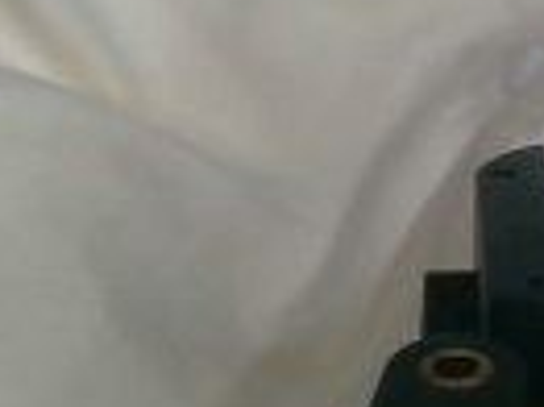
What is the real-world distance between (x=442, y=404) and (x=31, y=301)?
0.130 metres

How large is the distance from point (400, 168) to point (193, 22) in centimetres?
5.9

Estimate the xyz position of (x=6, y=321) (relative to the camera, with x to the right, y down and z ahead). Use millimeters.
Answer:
(-48, 22, 184)

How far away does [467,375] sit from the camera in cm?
7.3

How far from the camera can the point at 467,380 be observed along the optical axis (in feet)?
0.229

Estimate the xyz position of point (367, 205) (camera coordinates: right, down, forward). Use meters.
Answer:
(0.019, 0.000, 0.174)

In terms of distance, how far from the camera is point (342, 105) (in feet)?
0.622

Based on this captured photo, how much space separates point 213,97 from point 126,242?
0.035m

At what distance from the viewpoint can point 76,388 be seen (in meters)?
0.176

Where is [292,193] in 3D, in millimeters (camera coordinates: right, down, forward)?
(5, -2, 183)

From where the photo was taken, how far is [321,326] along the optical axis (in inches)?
6.67

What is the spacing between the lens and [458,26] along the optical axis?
189mm

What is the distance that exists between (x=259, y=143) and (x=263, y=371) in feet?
0.155

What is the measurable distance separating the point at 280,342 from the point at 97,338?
0.111ft

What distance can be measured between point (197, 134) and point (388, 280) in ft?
0.174

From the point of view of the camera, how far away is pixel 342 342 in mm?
167

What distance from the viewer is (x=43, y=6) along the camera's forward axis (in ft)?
0.661

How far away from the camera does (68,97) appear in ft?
0.652
